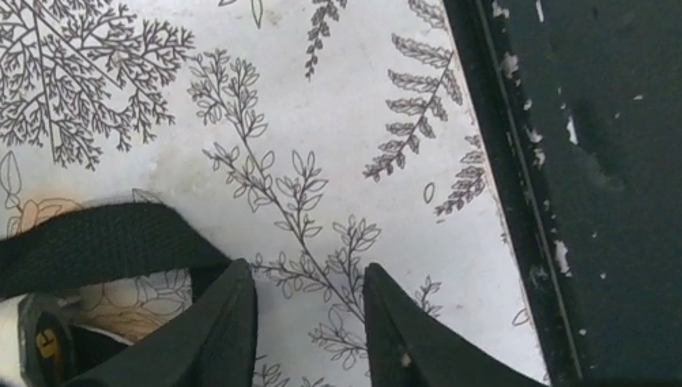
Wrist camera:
depth at the black strap seen at [66, 247] ... 151 mm
the flowered table seen at [147, 29] distance from lens ... 137 mm
spatial distance the flowered table seen at [147, 29] to the black strap seen at [66, 247] ... 61 mm
